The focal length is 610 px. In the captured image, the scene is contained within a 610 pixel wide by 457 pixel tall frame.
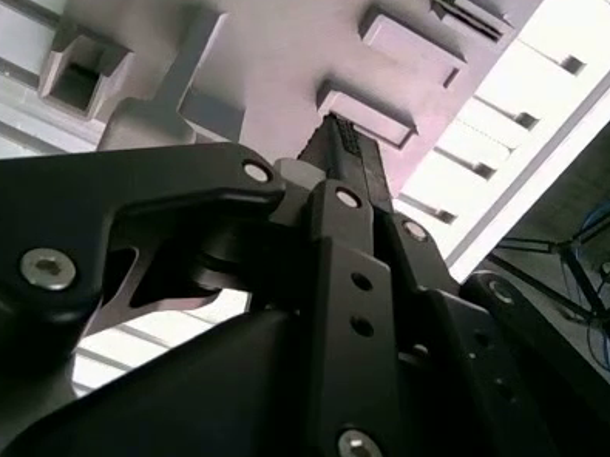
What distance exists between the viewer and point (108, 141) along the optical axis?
8.07 inches

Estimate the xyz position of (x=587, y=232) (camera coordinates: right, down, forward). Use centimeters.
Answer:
(57.7, 0.7, 125.4)

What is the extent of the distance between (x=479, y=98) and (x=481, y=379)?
0.290 metres

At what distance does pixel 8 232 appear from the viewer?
3.01 inches

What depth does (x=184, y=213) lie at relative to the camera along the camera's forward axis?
101 mm

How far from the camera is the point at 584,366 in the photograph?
11.1 cm

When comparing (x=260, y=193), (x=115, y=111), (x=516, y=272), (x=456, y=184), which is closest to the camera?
(x=260, y=193)

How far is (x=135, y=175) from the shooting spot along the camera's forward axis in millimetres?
98

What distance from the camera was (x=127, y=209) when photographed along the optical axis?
3.61 inches

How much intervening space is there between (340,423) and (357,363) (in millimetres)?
11

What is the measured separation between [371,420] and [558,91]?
12.74 inches

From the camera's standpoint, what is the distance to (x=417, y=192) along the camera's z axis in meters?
0.387

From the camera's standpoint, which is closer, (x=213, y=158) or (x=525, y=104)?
(x=213, y=158)

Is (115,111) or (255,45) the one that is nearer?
(115,111)

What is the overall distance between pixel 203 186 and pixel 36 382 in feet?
0.139

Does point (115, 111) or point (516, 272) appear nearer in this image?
point (115, 111)

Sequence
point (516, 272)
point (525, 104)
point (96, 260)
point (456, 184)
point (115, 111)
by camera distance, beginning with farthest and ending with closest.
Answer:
point (516, 272)
point (456, 184)
point (525, 104)
point (115, 111)
point (96, 260)

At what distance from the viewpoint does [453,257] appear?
41.7cm

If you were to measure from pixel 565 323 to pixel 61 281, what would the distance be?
1.654m

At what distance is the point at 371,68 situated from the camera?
331mm

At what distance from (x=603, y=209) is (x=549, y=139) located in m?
1.109

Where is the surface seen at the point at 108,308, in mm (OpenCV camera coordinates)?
(-31, 13, 98)

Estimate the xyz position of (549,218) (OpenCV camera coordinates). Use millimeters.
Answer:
(542, -23, 1365)
